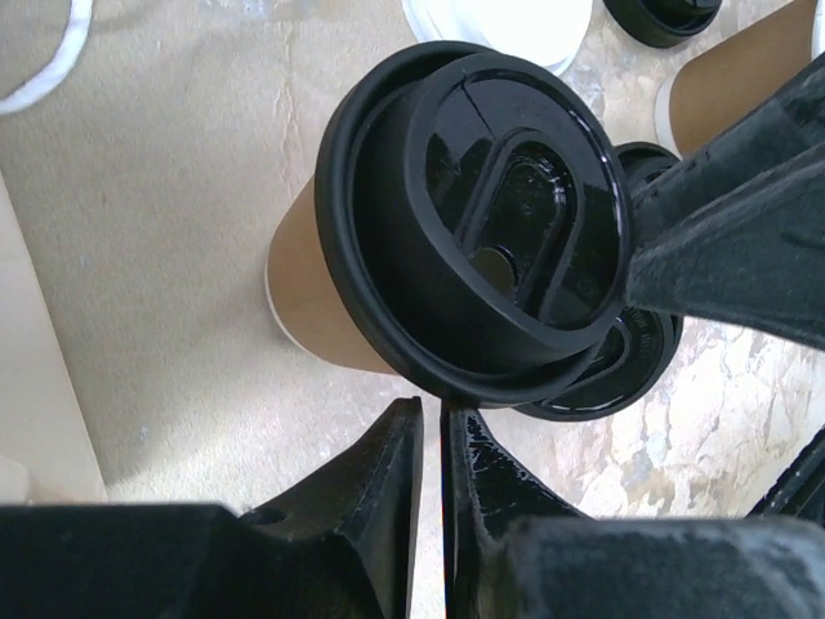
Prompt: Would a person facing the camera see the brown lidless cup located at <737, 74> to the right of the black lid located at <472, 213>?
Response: no

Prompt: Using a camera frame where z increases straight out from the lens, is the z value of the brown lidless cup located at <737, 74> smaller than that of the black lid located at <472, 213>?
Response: no

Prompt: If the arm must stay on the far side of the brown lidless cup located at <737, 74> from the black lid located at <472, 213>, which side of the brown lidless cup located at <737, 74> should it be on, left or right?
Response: right

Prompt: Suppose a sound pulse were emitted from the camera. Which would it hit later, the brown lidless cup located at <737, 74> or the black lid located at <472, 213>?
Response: the brown lidless cup

